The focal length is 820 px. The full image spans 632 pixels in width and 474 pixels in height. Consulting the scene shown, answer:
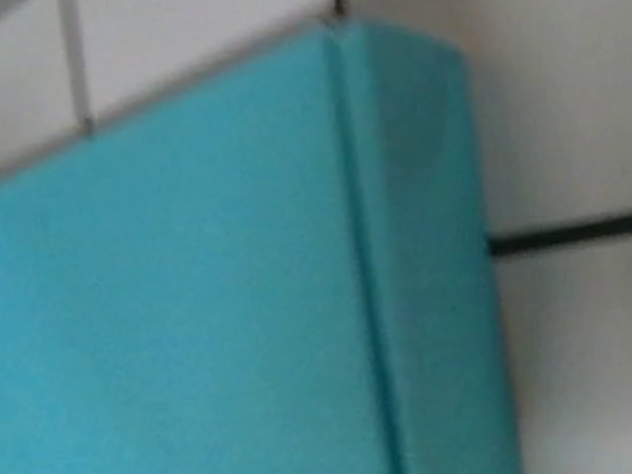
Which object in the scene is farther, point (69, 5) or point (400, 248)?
point (69, 5)

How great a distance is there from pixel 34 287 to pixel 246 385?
0.252 ft

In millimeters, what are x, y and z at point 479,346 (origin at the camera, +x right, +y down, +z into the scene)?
(28, 19, 137)

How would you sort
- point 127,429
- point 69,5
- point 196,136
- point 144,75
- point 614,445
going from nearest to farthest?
point 614,445 → point 196,136 → point 127,429 → point 144,75 → point 69,5

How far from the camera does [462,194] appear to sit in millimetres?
140

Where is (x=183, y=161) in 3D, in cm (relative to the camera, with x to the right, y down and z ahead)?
(-2.3, -1.3, 15.7)

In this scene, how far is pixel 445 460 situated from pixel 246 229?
0.052 meters

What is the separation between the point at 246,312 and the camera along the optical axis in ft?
0.476

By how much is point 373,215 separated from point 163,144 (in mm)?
52

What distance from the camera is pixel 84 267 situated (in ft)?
0.603

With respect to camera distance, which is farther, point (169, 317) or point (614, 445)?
point (169, 317)

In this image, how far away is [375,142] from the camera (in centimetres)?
12.9

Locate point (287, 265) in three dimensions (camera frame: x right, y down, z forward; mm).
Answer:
(-4, 5, 137)

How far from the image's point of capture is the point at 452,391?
131 mm

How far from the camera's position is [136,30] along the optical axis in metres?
0.219

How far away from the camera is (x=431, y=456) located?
0.411ft

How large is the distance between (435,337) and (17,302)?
117 mm

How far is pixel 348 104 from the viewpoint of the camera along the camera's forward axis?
0.429ft

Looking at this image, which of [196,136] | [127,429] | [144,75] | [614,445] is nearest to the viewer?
[614,445]

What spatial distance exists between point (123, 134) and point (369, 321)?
70 millimetres

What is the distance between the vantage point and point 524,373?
0.138 metres

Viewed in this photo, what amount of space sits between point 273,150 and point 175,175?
27mm

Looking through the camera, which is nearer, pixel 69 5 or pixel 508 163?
pixel 508 163
